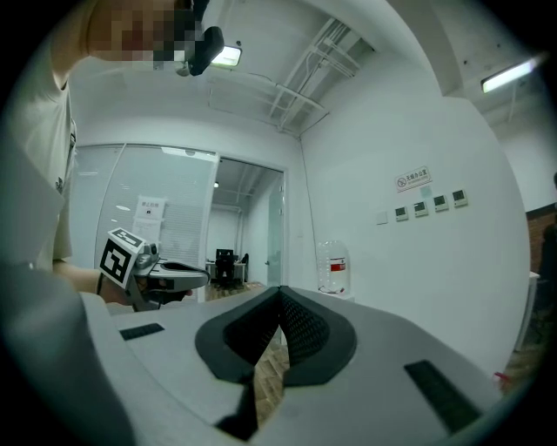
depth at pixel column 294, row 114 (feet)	5.8
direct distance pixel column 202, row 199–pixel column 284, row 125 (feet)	5.7
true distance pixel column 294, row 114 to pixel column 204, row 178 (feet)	5.6
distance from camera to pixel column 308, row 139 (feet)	5.9
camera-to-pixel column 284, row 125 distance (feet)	6.2
